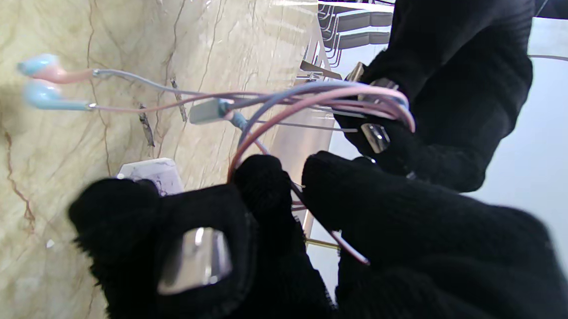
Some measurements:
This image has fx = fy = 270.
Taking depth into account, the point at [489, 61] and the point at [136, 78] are 24.0 centimeters apart.
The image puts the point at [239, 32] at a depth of 40.7 centimeters.
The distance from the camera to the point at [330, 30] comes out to 113.3 centimeters.
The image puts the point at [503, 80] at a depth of 12.0 centimeters.
